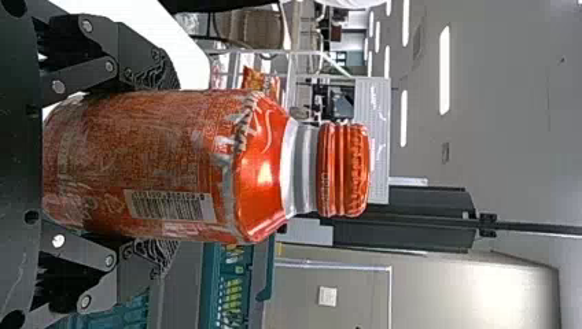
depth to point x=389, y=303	2.00 m.
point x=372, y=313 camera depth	2.15 m.
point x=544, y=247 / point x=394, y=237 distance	1.46 m.
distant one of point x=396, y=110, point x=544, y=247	Point x=396, y=110.
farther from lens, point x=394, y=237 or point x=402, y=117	Point x=402, y=117.
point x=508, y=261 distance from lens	2.24 m.
